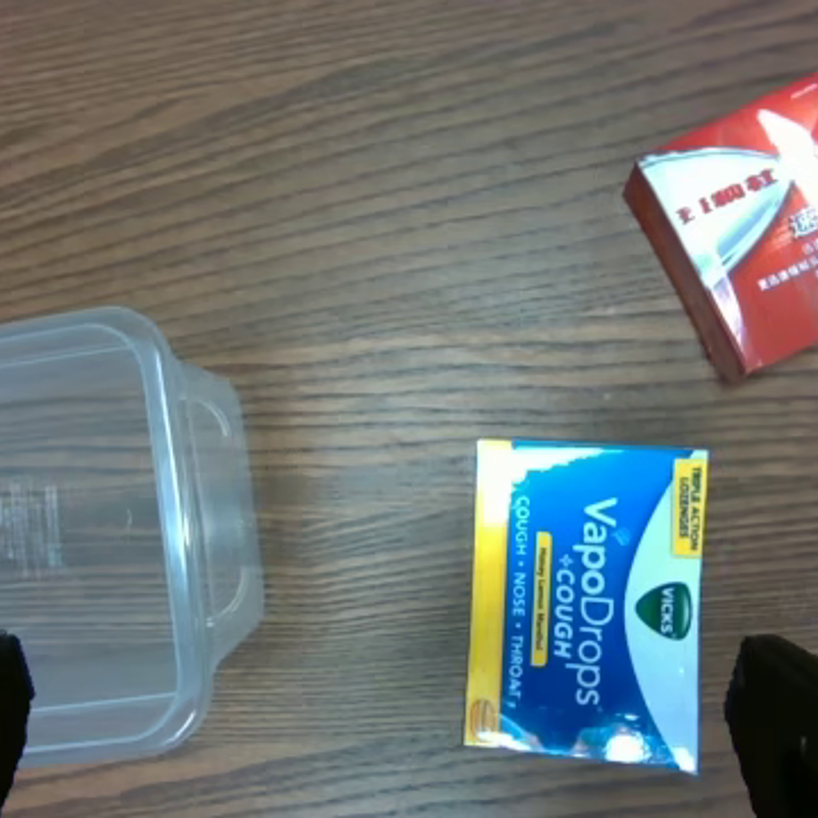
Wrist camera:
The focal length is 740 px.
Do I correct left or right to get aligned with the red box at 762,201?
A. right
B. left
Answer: A.
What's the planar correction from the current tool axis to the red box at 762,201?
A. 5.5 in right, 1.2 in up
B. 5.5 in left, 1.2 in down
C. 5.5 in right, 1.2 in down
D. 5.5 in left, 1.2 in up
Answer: A.
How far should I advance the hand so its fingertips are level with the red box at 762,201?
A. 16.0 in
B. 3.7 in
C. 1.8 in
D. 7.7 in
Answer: D.
